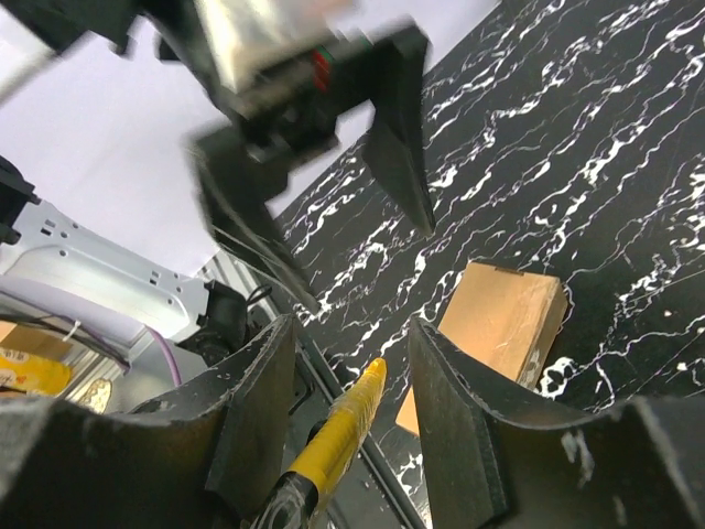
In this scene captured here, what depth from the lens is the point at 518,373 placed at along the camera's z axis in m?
0.369

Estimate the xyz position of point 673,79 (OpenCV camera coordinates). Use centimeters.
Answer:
(37.1, -22.1, 49.9)

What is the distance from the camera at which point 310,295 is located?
0.248 m

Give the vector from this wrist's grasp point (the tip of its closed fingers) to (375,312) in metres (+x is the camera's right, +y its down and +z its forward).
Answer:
(0.025, 0.036, 0.406)

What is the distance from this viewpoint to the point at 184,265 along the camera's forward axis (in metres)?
0.823

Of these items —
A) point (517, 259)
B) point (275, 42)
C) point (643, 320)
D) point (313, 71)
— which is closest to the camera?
point (275, 42)

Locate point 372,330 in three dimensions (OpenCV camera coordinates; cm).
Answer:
(2.0, 7.6, 54.2)

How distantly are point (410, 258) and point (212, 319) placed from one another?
10.20 inches

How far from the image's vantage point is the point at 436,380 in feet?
0.290

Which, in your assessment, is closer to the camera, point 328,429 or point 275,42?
point 328,429

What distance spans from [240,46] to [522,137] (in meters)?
0.488

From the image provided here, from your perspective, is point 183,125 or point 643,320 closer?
point 643,320

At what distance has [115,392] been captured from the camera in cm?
72.1

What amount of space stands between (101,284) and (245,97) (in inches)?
11.92

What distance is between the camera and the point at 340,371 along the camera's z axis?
0.535 m

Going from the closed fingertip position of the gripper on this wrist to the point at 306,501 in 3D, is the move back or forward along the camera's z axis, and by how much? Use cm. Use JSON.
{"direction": "back", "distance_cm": 5.7}

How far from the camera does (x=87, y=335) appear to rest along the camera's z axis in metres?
0.760

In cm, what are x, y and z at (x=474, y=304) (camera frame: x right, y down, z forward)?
(11.5, 3.5, 42.5)

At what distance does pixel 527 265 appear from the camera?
1.562ft

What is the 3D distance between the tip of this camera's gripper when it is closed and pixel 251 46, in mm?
127

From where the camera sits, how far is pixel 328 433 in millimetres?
118

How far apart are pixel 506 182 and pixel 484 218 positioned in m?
0.058

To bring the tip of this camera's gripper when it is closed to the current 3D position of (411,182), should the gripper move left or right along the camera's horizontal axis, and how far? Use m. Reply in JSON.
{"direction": "right", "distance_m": 0.035}

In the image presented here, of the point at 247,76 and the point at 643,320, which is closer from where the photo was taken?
the point at 247,76

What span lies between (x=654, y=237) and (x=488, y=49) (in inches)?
18.10

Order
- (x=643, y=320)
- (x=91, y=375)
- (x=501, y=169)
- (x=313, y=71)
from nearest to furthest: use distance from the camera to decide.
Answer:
(x=313, y=71) < (x=643, y=320) < (x=501, y=169) < (x=91, y=375)

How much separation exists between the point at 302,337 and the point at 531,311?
0.323 meters
